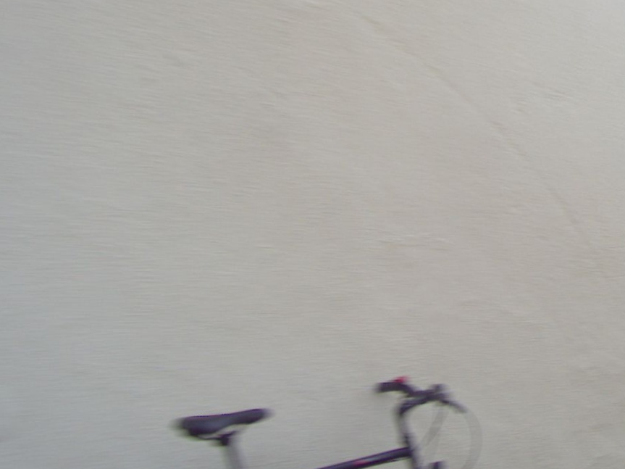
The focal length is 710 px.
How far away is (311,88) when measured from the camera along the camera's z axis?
8.87ft

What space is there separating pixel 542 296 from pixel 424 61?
43.0 inches

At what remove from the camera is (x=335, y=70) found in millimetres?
2746

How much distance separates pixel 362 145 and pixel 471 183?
51 centimetres

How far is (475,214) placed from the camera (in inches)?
115

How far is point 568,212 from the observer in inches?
120

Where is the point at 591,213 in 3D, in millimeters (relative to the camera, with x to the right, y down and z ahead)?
(1263, -98, 3098)

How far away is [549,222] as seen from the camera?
120 inches

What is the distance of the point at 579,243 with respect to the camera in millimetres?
3092

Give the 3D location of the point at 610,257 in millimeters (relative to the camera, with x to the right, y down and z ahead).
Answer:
(1388, 98, 3152)

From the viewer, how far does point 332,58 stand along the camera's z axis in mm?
2740

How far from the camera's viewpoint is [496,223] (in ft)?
9.75

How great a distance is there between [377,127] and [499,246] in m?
0.72

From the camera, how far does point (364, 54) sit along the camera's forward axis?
9.09 ft

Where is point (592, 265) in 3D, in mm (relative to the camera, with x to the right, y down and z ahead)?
(1282, 133, 3117)

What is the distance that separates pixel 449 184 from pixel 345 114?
512 millimetres
